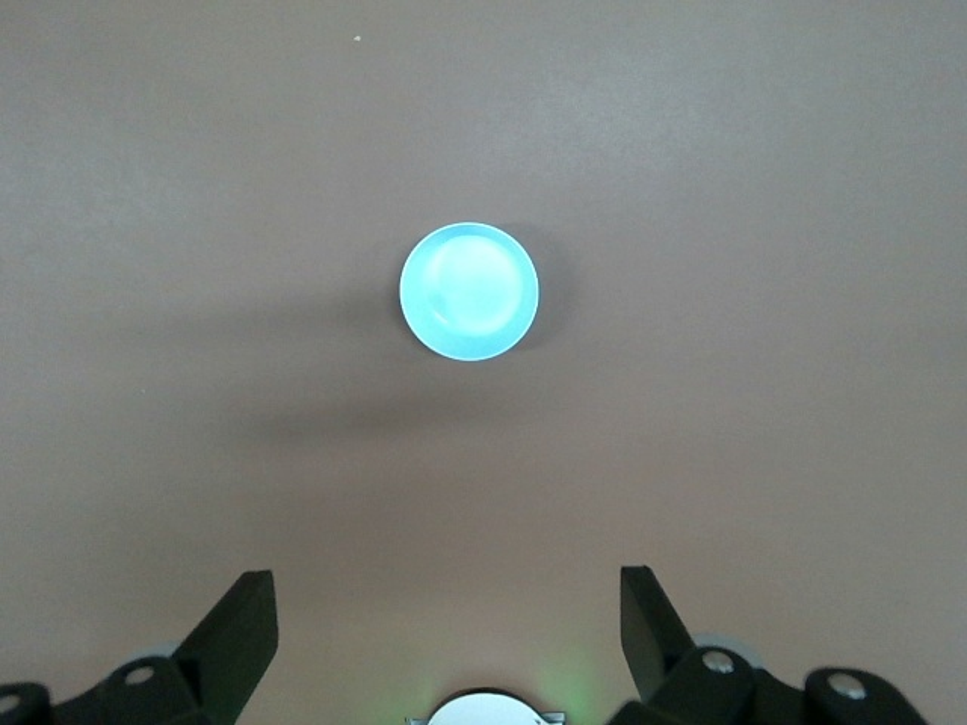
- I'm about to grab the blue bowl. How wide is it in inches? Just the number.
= 5.0
